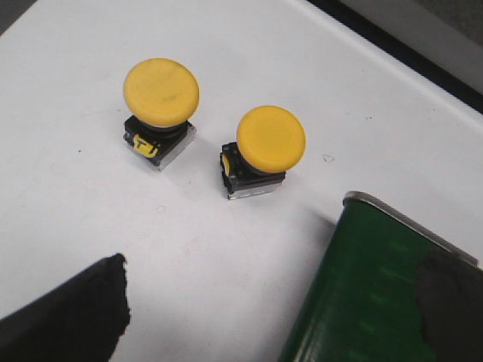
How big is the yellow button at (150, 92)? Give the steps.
Physical size ~ 3.7 cm
Opposite edges: (124, 92), (198, 92)
Apparent size = 198 - 124 = 74 px
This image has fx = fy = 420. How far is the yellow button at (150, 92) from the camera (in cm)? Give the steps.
Depth = focal length * physical size / apparent size = 420 * 3.7 / 74 = 21.0 cm
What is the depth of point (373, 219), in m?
0.232
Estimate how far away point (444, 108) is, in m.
0.357
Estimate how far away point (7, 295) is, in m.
0.236
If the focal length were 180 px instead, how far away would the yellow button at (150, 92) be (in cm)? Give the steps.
Depth = focal length * physical size / apparent size = 180 * 3.7 / 74 = 9.0 cm
